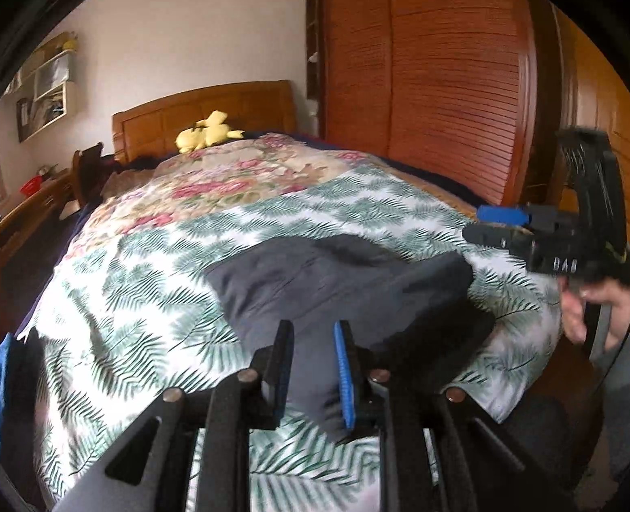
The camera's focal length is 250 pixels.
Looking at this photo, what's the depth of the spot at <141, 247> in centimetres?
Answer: 56.5 centimetres
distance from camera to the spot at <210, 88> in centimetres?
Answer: 147.8 centimetres
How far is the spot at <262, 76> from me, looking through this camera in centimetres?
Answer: 164.7 centimetres
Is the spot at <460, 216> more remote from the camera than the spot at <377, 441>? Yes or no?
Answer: yes
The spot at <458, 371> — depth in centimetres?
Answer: 26.4 centimetres
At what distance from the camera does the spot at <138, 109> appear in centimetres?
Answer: 127.8 centimetres
